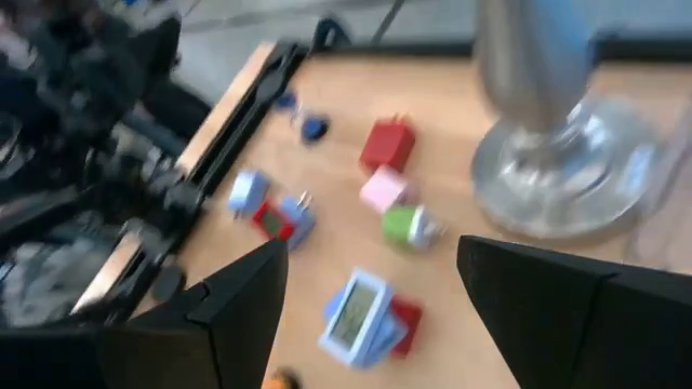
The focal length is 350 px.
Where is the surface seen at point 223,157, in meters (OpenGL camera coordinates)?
(-0.203, 0.061, -0.583)

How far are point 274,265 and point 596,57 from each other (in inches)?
14.55

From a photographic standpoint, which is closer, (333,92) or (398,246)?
(398,246)

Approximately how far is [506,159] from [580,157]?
53mm

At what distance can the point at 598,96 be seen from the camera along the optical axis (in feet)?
1.001

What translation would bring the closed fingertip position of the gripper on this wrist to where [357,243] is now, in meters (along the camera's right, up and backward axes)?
(0.003, -0.035, -0.268)

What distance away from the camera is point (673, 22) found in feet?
0.955

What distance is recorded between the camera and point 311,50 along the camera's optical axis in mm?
592

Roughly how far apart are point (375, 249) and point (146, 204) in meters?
0.368

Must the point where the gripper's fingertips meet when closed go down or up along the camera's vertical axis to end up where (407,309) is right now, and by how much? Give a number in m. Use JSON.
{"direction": "down", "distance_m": 0.076}

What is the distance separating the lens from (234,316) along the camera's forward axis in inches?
2.58

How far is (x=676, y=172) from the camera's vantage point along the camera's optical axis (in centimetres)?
25.2

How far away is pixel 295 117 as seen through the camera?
0.486 m

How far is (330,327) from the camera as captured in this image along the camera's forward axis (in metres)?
0.267

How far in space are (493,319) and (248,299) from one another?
0.201ft

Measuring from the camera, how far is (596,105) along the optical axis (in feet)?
0.873

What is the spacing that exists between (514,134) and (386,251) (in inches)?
6.35

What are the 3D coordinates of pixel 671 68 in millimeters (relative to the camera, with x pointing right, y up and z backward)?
(267, 102, -284)

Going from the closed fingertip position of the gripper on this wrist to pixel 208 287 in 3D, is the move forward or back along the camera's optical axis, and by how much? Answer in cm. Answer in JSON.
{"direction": "back", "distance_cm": 3.9}

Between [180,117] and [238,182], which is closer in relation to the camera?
[238,182]

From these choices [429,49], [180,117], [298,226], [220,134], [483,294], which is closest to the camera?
[483,294]

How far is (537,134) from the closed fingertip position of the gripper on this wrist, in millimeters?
177

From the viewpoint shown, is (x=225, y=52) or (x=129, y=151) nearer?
(x=129, y=151)

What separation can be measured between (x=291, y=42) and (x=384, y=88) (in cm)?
25.8

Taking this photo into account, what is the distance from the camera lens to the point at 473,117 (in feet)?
1.215

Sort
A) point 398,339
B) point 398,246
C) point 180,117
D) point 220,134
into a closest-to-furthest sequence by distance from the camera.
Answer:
point 398,339 < point 398,246 < point 220,134 < point 180,117

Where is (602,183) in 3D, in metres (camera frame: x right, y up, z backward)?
(0.179, 0.007, -0.241)
